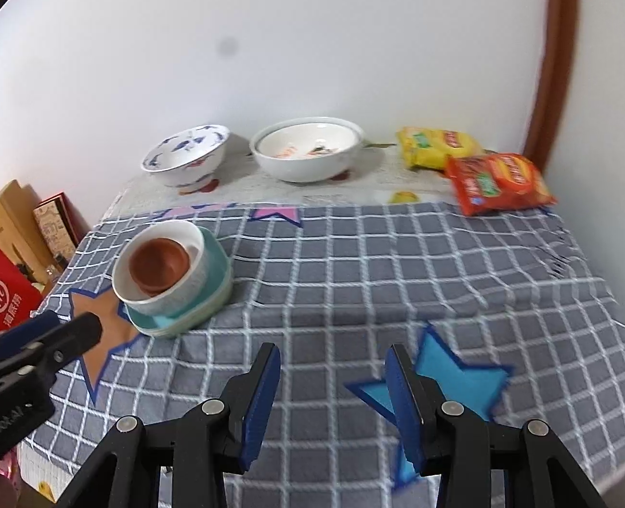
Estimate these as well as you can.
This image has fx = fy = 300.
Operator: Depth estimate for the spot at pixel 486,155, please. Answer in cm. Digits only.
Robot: 42.0
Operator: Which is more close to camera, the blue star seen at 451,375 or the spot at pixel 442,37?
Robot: blue star seen at 451,375
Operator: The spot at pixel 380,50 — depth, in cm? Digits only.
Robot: 46.8
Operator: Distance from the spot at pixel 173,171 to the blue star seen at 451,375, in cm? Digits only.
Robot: 49.6
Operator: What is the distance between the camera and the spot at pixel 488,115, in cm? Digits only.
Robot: 53.7
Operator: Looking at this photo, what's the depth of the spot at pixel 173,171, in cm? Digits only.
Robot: 45.1
